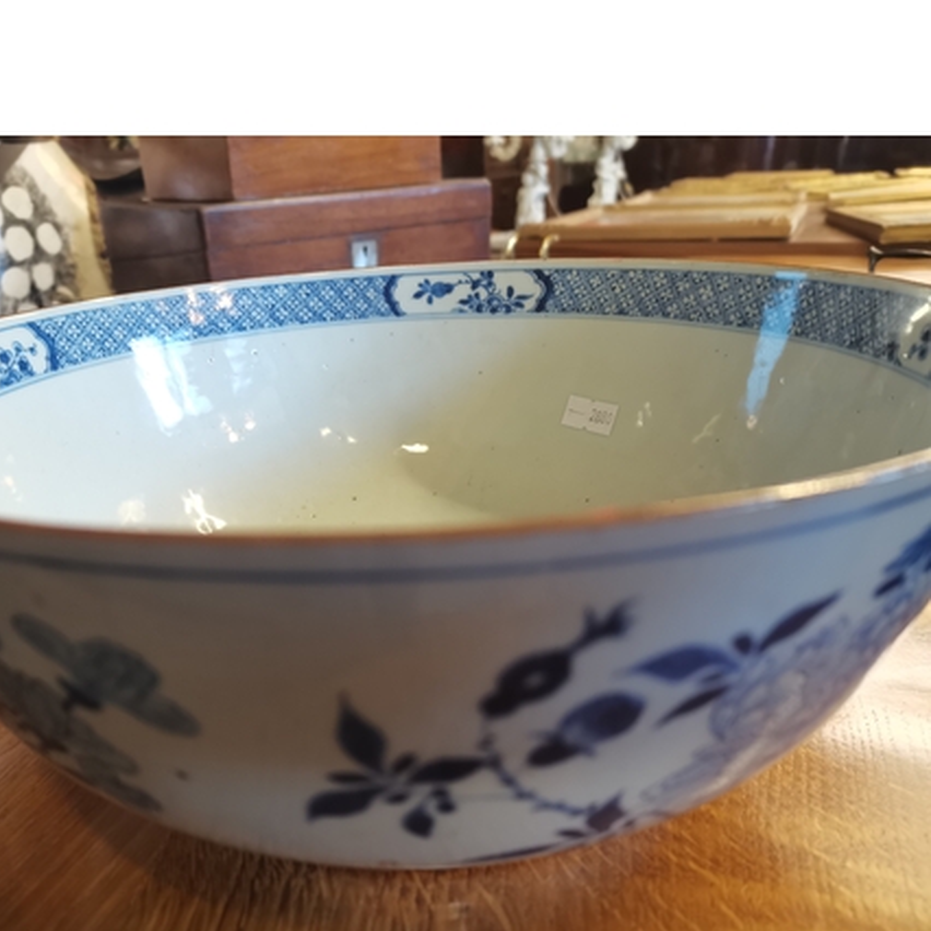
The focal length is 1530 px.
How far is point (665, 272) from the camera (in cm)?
74.2
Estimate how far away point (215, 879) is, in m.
0.529
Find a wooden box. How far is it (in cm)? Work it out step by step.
Pixel: (293, 232)
Opposite edges: (110, 245), (490, 219)
Apparent size = √((490 - 110)² + (245 - 219)²) = 381 px
True size ≈ 31.0 cm
Depth = focal length · true size / apparent size = 1530 · 31.0 / 381 = 124.5 cm
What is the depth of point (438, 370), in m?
0.798
